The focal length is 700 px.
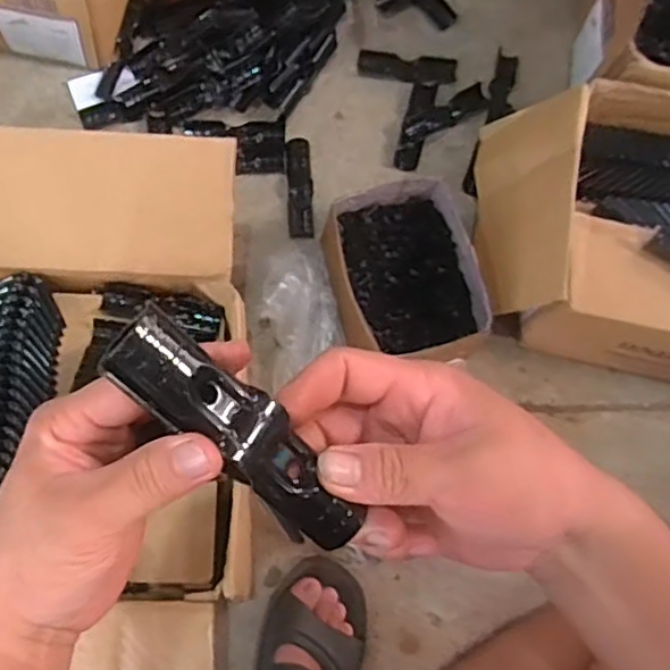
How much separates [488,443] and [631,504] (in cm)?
8.3

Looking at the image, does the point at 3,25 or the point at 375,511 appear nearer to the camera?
the point at 375,511

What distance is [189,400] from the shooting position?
26.5 cm

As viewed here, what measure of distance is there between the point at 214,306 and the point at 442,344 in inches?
10.02

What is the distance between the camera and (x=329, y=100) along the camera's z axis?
0.949m

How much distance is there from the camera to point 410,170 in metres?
0.911

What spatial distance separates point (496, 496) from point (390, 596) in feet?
1.691

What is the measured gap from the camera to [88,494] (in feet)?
0.866

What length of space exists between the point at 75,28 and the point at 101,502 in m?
0.761

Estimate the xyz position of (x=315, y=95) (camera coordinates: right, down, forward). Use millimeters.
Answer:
(-33, -303, 950)

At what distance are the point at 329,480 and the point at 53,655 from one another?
0.483ft

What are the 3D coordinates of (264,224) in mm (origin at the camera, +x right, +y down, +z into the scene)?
(-93, -131, 875)

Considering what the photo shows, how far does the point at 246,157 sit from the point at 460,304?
32.7cm

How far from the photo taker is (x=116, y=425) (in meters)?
0.294

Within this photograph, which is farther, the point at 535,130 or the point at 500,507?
the point at 535,130

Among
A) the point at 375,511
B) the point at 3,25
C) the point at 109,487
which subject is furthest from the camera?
the point at 3,25

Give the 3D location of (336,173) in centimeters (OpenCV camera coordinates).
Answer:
(-0.5, -19.6, 90.7)

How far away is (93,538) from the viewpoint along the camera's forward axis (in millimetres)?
258

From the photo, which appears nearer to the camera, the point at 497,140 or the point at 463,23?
the point at 497,140

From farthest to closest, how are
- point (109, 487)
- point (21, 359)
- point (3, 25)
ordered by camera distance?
point (3, 25) > point (21, 359) > point (109, 487)

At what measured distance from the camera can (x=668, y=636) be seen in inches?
13.09

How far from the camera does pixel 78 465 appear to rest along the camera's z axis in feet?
0.912

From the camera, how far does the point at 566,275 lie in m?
0.771
